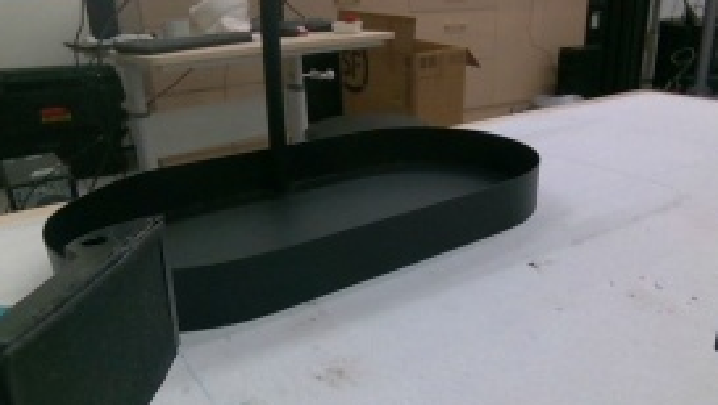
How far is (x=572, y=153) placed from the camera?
476 millimetres

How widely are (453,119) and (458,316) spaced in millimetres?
2231

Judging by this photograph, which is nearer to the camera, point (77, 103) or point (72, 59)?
point (77, 103)

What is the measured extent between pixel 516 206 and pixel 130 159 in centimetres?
251.3

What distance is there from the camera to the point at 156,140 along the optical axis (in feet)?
6.115

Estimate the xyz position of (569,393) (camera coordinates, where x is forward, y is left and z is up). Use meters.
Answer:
(0.199, -0.075, -0.068)

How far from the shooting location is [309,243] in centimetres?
26.1

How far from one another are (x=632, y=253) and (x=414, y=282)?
120 mm

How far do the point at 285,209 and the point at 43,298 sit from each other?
0.318 metres

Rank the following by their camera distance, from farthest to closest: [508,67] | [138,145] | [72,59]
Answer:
[508,67], [72,59], [138,145]

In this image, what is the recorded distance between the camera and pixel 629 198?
1.215 ft

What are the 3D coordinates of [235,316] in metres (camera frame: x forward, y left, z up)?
(0.255, 0.054, -0.051)

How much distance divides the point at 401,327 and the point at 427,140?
0.763 ft

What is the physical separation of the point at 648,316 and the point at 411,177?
0.723ft

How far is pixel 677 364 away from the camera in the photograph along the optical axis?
0.209m

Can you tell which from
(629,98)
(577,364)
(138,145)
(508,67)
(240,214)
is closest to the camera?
(577,364)

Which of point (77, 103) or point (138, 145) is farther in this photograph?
point (77, 103)

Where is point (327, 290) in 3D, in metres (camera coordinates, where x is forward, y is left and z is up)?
(0.275, 0.015, -0.042)

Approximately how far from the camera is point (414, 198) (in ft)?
1.276

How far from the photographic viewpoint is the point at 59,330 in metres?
0.062

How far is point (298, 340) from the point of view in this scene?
241mm

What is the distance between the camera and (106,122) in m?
2.493
